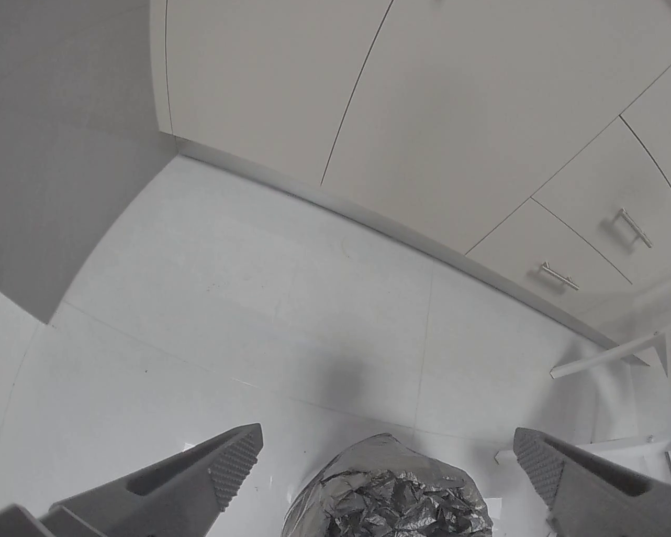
- real distance pixel x=538, y=333 to pixel x=361, y=214: 68.4 centimeters.
- pixel x=459, y=410 camera distance: 52.4 centimeters.
- pixel x=459, y=410 to pixel x=281, y=447 dist: 39.7 centimeters.
- pixel x=616, y=182–pixel x=380, y=325 distance: 56.6 centimeters.
